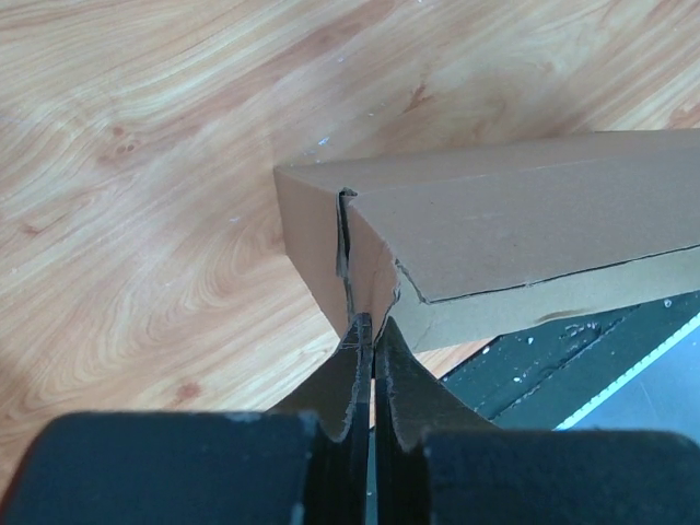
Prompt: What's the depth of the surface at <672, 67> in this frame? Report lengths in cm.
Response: Close to 38.3 cm.

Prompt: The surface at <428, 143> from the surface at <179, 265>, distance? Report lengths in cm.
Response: They're about 19.2 cm apart.

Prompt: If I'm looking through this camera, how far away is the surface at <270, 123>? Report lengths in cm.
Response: 31.2 cm or so.

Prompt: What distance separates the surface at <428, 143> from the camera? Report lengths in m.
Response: Close to 0.343 m.

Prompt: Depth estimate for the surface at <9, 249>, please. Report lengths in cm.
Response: Roughly 29.0 cm from the viewpoint.

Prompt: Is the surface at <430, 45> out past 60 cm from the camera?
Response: no

